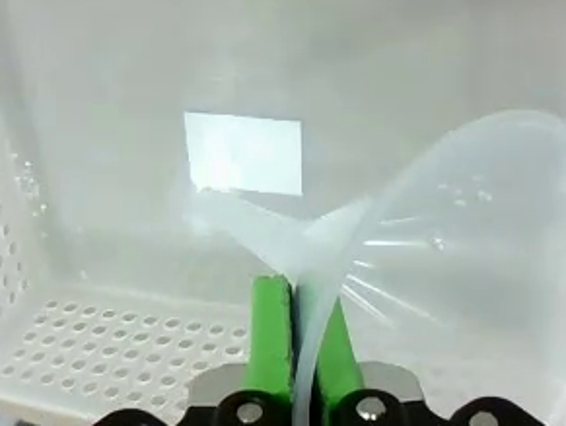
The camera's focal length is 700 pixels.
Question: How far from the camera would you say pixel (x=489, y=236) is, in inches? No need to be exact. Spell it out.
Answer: Eleven inches.

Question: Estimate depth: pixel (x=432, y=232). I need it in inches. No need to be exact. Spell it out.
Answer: Twelve inches.

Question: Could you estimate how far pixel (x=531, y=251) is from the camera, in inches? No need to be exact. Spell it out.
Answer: Eleven inches.

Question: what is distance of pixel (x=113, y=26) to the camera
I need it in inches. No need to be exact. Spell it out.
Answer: Eleven inches.

